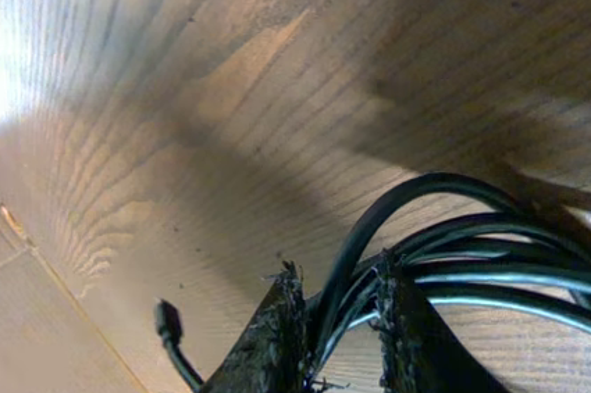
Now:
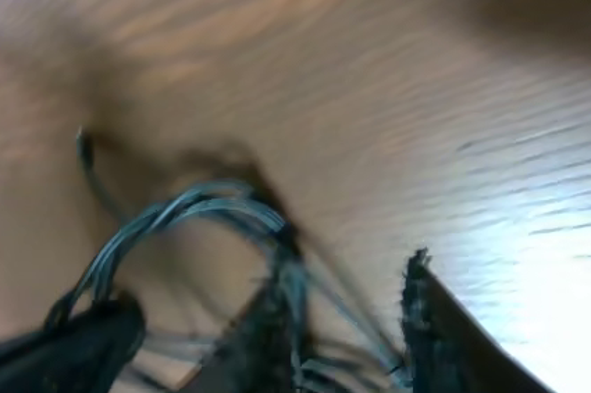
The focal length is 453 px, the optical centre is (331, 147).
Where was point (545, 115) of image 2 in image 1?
out of view
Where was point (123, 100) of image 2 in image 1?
[201, 129]
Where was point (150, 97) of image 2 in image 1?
[233, 114]
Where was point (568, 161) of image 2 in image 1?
out of view
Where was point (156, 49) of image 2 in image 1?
[212, 35]
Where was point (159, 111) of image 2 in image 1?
[251, 132]
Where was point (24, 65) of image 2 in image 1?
[90, 118]
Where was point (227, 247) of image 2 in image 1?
hidden
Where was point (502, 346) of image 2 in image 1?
out of view
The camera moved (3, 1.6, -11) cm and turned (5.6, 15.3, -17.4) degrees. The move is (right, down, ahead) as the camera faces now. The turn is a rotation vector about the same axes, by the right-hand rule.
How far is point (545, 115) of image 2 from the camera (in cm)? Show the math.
In image 1: out of view, so can't triangulate
Estimated depth ≈ 15.0 cm
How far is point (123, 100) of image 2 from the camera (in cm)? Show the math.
In image 1: (201, 129)
Lens distortion: small
Without the rotation = (201, 129) rotated by (-5.6, -15.3, 17.4) degrees = (65, 111)
Shift in x = 65 - 123 = -58 px
Pixels from centre = 65 - 331 = -266 px
Depth = (focal length · move right - pixels from centre · move ahead) / shift = (453 · 3 - (-266) · (-11)) / (-58) = (1359 - 2926) / (-58) = -1567 / (-58) = 27.0 cm
